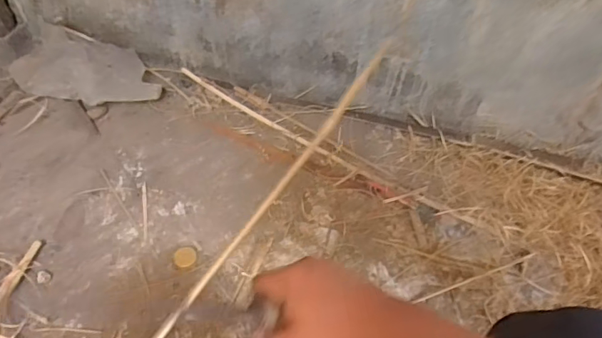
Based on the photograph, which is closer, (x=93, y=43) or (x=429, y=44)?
(x=429, y=44)

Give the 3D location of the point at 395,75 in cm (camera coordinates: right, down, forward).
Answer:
(18.9, -18.6, 96.0)

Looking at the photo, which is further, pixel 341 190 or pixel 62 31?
pixel 62 31

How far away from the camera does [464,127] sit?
101.8 centimetres

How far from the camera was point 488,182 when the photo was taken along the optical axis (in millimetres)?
925

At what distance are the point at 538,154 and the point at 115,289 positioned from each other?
831 millimetres

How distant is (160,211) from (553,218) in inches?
28.13

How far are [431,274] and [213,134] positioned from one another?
1.680 feet

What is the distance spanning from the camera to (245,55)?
1.012 m

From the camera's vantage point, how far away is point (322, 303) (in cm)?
38.1

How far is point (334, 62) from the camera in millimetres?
978

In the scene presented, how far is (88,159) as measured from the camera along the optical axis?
955 mm

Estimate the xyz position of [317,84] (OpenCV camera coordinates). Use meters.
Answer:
(0.034, -0.180, 1.025)

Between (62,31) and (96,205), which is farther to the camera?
(62,31)

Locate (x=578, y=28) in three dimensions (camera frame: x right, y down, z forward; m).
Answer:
(0.455, -0.231, 0.787)

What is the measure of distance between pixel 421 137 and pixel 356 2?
1.037 ft

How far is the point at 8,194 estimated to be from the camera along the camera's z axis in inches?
35.50

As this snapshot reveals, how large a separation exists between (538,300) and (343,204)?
0.372 metres

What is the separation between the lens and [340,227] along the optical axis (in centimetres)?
88.5

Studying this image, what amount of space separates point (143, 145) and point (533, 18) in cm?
75.9

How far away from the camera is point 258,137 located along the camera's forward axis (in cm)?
99.8
